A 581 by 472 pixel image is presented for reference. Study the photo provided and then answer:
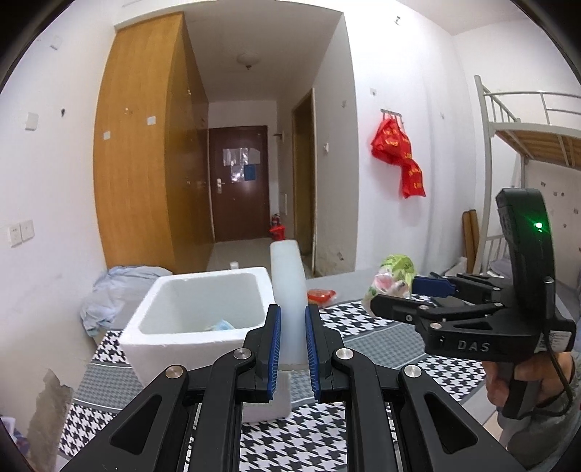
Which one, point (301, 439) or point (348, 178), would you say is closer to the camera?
point (301, 439)

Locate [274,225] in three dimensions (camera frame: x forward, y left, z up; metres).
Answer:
(3.907, 0.314, 0.471)

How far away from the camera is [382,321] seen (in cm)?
45.2

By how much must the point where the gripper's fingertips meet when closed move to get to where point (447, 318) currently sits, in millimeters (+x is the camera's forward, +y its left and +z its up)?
(2, -116, -15)

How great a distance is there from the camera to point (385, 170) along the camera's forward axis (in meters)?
1.461

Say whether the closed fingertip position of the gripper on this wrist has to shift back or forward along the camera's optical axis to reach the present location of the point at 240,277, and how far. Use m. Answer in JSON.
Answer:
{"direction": "forward", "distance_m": 0.229}

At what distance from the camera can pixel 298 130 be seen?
2.568 m

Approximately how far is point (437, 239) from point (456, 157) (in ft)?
2.839

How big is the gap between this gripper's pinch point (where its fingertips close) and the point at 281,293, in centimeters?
1.3

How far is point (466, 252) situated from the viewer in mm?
1837

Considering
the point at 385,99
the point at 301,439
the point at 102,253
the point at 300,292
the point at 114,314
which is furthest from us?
the point at 385,99

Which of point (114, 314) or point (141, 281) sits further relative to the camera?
point (141, 281)

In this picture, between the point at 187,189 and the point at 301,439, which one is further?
the point at 187,189

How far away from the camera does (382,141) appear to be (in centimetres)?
128.8

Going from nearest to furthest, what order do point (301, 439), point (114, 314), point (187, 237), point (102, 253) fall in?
point (301, 439)
point (114, 314)
point (102, 253)
point (187, 237)

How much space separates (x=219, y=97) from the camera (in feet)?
9.554

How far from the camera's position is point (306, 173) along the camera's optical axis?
2763 millimetres

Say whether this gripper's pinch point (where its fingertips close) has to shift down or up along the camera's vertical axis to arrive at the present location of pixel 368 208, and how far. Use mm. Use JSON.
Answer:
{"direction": "up", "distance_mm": 346}

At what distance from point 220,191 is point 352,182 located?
2.733 m

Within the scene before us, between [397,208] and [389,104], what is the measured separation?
0.835 m

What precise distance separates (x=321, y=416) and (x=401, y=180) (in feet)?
5.498

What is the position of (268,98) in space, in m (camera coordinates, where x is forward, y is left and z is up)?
(3.208, 0.412, 2.684)

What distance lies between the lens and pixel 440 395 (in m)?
0.048

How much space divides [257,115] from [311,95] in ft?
6.087

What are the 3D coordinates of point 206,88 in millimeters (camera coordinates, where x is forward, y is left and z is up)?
(2448, 1259, 2414)

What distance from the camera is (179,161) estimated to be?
4.787 ft

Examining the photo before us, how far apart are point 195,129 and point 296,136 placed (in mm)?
1260
